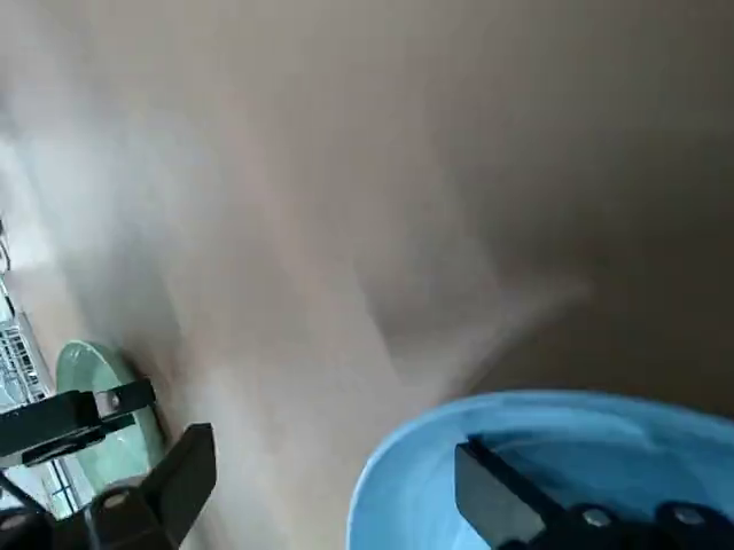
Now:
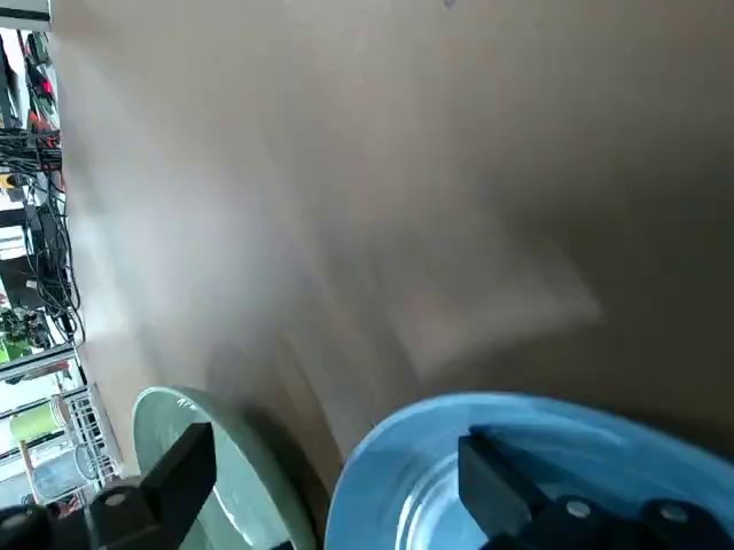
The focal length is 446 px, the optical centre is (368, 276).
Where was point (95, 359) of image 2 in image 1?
[22, 290]
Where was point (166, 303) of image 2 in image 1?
[84, 228]
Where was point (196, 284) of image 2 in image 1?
[106, 211]
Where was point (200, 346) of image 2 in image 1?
[112, 267]
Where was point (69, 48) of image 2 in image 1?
out of view
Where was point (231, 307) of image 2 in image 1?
[133, 231]
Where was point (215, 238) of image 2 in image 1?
[118, 171]
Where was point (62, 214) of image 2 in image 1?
out of view
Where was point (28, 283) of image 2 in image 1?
out of view
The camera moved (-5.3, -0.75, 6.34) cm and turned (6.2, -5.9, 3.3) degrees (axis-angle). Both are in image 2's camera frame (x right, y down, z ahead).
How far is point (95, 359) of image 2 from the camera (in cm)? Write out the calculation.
Match in image 1: (22, 290)
Lens distortion: small
Corrected for the turn = (22, 290) rotated by (-6.2, 5.9, -3.3) degrees = (90, 354)
Parallax in x = 90 - 95 = -5 px, too small to triangulate
Estimated depth ~ 94.3 cm
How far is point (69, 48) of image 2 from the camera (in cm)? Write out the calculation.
Match in image 1: out of view, so can't triangulate
Estimated depth ~ 44.3 cm
